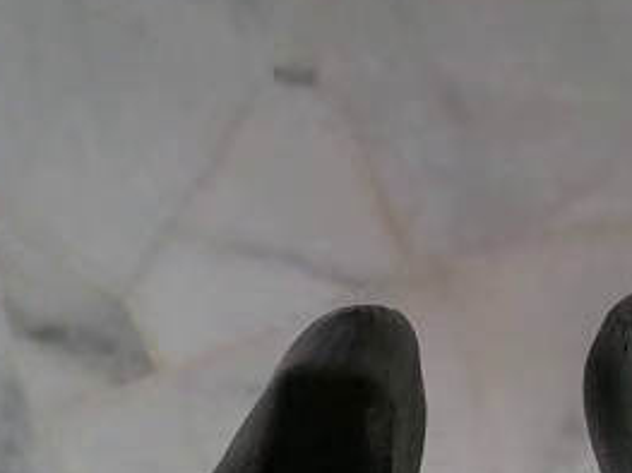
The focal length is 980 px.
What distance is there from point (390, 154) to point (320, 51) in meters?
0.09

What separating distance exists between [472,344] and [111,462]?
0.28 meters

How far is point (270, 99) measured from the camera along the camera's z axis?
0.72m

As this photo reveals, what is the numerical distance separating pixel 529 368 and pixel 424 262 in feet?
0.34

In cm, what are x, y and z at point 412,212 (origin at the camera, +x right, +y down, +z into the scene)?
(6.7, -1.7, 68.2)

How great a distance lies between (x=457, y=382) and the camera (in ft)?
2.19

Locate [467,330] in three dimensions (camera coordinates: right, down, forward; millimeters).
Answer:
(104, 64, 666)

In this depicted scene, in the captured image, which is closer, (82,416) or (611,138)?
(611,138)

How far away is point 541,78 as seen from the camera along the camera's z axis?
657 millimetres

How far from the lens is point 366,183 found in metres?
0.69

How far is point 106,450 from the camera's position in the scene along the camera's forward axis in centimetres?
74.6

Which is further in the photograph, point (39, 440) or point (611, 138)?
point (39, 440)

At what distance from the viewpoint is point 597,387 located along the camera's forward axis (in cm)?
9.5

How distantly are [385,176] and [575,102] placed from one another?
0.14 m

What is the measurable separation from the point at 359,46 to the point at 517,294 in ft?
0.68

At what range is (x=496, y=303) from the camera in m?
0.66

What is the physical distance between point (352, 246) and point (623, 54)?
0.23m

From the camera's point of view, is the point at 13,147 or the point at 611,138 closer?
the point at 611,138

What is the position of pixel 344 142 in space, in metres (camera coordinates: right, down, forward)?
(0.022, -0.066, 0.699)

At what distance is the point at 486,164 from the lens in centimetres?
66.7

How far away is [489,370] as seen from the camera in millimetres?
660
